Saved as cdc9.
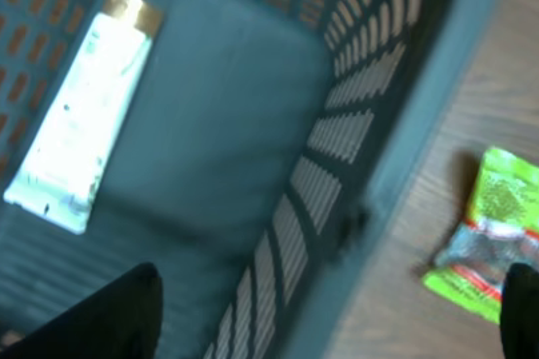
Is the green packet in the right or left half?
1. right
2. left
1. right
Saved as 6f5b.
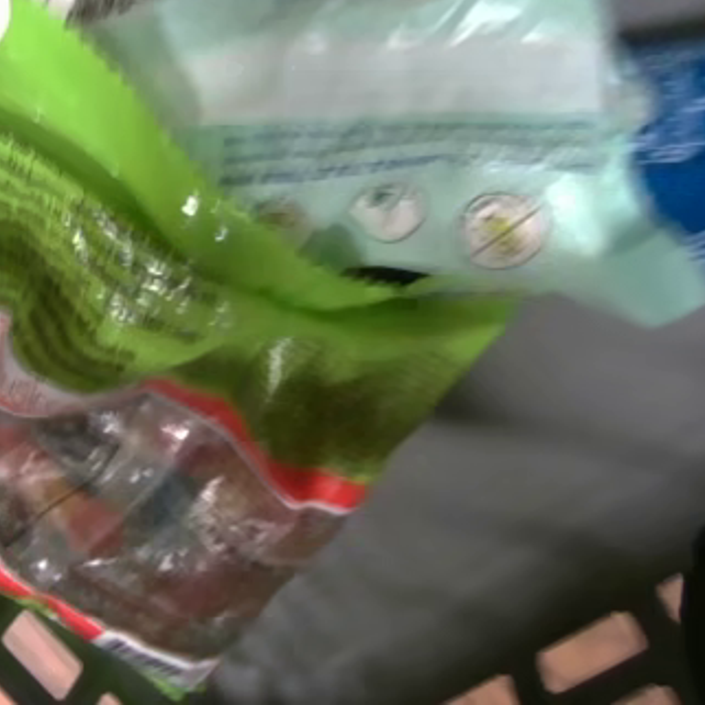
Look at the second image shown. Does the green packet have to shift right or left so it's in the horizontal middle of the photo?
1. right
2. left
1. right
